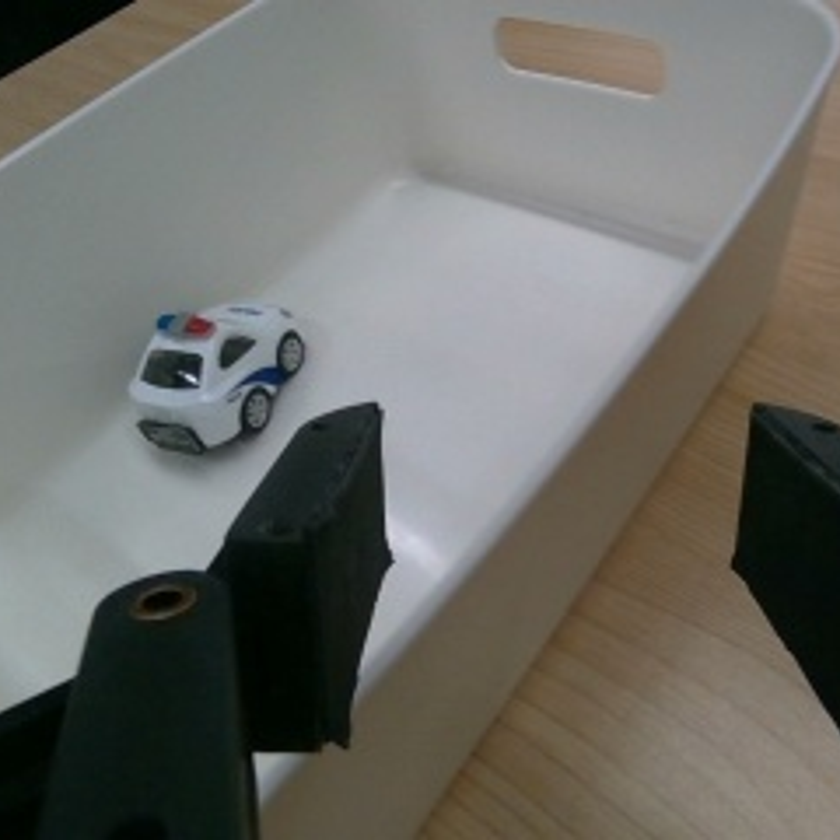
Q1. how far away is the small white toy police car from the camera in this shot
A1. I'd estimate 25.3 cm.

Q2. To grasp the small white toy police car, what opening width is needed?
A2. Somewhere near 5.7 cm.

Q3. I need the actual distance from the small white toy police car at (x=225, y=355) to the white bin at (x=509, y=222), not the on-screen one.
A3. About 12.9 cm, straight-line.

